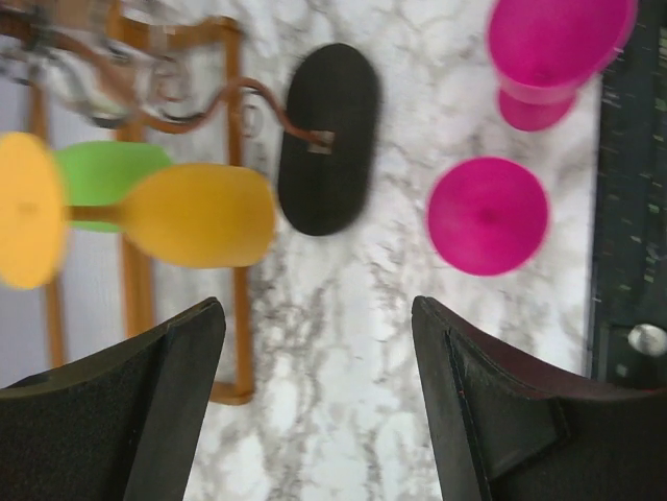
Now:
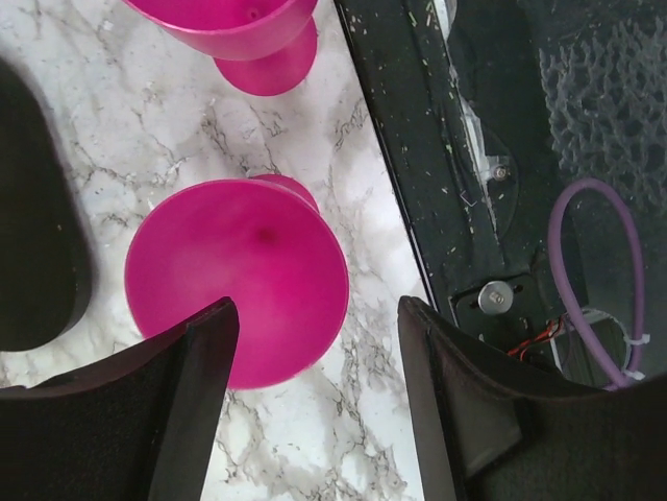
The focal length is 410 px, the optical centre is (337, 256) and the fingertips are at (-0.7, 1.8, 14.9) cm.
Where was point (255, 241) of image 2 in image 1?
[479, 216]
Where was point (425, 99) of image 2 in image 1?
[648, 166]
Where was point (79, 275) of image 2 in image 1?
[357, 203]
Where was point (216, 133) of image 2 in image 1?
[477, 145]
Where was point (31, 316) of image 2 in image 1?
[320, 217]
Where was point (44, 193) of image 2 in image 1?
[361, 149]
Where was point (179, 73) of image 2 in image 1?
[470, 101]
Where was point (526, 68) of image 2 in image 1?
out of view
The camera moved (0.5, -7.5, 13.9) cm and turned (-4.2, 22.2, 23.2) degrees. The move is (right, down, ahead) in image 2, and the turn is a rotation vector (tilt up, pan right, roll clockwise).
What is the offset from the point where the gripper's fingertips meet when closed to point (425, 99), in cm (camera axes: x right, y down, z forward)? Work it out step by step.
Match in image 1: (648, 166)
Lens distortion: small, but there's too little parallax to triangulate reliably
Estimated depth ≈ 30.0 cm
Right of the camera = (x − centre x) × depth ÷ focal length = (425 − 337) × 30.0 ÷ 410 = 6.4 cm
Down from the camera = (y − centre y) × depth ÷ focal length = (99 − 256) × 30.0 ÷ 410 = -11.5 cm
Offset = (right, down, depth) − fingertips = (6.4, -11.5, 30.0) − (-0.7, 1.8, 14.9) = (7.1, -13.3, 15.1) cm
Between the fingers? no
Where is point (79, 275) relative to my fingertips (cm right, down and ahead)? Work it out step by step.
Match in image 1: (357, 203)
Lens distortion: small
With the camera's turn undone = (357, 203) rotated by (4.2, -22.2, -23.2) degrees = (165, 198)
Parallax in x = 165 − 79 = 86 px
Pixels from centre = 165 − 337 = -172 px
Depth = (focal length × move right − pixels from centre × move ahead) ÷ parallax = (410 × 0.5 − (-172) × 13.9) ÷ 86 = (205 − (-2390.8)) ÷ 86 = 2595.8 ÷ 86 = 30.2 cm
Right of the camera ≈ -19.2 cm
Down from the camera ≈ 1.4 cm
Offset = (right, down, depth) − fingertips = (-19.2, 1.4, 30.2) − (-0.7, 1.8, 14.9) = (-18.5, -0.4, 15.3) cm
Between the fingers? no
